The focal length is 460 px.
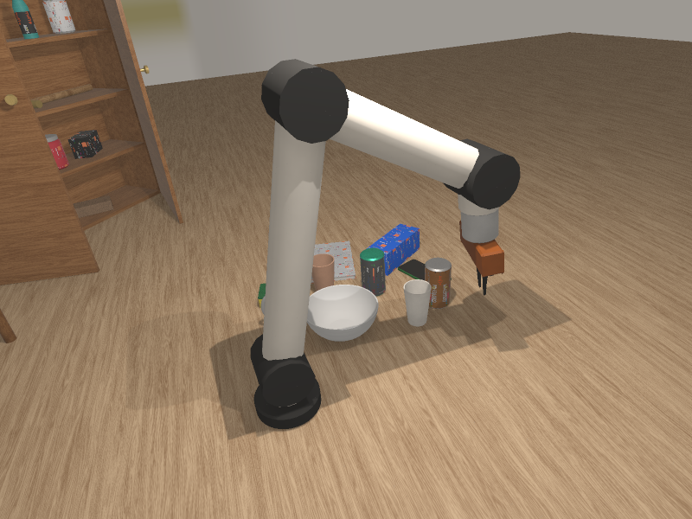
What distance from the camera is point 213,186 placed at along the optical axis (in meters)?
2.12

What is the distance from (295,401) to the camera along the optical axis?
35.34 inches

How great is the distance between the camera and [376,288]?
4.142 feet

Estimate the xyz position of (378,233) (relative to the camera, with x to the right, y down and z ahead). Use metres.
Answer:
(0.112, -0.091, 1.603)

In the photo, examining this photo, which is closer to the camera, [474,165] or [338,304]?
[474,165]

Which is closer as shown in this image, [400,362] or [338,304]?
[400,362]

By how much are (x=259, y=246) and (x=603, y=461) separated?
1151 mm

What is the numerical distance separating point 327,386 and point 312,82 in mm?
637

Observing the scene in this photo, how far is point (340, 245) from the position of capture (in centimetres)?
152.3

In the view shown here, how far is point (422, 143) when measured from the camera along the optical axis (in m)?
0.76

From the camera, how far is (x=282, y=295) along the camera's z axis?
0.80 m

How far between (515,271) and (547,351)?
340 mm

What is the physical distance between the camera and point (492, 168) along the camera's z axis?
0.82 metres

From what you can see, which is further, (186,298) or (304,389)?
(186,298)

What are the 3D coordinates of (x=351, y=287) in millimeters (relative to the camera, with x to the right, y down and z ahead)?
(15, 73, 1205)

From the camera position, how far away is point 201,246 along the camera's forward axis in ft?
5.30

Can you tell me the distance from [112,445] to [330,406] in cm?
43.5
